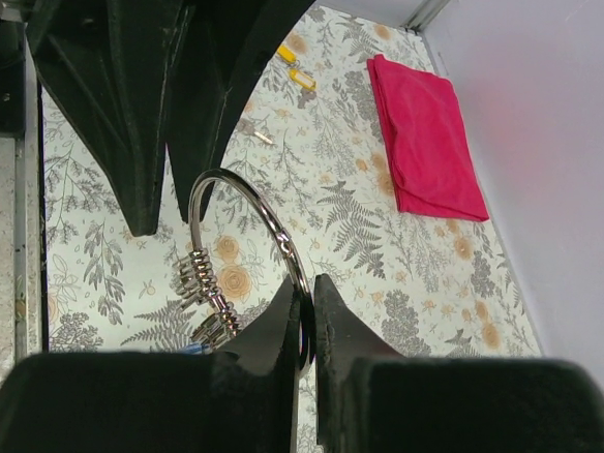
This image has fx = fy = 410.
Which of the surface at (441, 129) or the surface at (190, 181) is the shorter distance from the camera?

The surface at (190, 181).

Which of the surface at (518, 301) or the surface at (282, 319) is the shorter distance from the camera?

The surface at (282, 319).

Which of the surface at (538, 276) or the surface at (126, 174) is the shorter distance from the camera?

The surface at (126, 174).

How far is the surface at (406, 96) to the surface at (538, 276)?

About 0.398 m.

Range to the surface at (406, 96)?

About 0.720 m.

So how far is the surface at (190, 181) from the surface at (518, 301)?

About 0.692 m.

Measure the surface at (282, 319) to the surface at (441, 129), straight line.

About 0.719 m.

